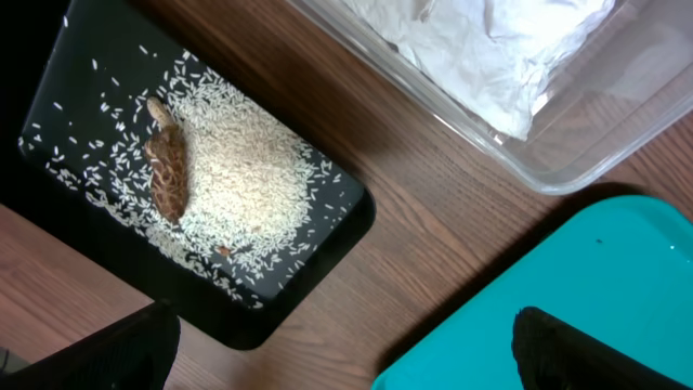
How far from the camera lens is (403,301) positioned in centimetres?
30.9

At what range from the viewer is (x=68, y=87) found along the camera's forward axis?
263mm

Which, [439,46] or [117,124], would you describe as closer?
[439,46]

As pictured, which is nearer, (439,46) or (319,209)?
(439,46)

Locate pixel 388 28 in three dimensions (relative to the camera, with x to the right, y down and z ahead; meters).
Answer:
(0.020, -0.082, 0.172)

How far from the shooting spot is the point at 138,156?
0.914ft

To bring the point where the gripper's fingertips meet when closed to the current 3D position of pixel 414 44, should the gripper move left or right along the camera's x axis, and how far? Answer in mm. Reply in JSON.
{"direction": "right", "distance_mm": 33}

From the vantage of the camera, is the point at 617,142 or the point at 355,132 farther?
the point at 355,132

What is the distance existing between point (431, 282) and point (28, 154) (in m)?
0.351

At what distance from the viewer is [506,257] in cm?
28.4

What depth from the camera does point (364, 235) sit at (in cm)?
26.1

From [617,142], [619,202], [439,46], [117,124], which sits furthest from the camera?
[117,124]

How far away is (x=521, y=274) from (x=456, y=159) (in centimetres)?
11.2

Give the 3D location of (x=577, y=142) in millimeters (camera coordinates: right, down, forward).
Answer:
(109, -25, 166)

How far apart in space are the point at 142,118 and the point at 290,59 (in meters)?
0.124

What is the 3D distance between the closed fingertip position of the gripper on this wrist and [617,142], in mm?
139

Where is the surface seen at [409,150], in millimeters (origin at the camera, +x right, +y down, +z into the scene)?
(45, -34, 260)

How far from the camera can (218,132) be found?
10.37 inches

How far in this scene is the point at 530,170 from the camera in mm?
157

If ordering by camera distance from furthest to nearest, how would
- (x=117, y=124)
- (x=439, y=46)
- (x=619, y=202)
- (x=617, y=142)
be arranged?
1. (x=117, y=124)
2. (x=619, y=202)
3. (x=439, y=46)
4. (x=617, y=142)

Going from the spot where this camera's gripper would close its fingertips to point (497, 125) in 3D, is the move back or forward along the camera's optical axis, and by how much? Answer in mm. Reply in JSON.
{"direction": "forward", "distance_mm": 91}

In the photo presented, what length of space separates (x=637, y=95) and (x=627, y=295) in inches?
7.99

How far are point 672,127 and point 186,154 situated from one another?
0.348m

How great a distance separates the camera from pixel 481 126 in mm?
192

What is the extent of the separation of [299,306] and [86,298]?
0.214 m

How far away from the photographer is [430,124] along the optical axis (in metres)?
0.252

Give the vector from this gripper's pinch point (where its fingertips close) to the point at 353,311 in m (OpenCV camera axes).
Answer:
(0.006, 0.070, 0.222)
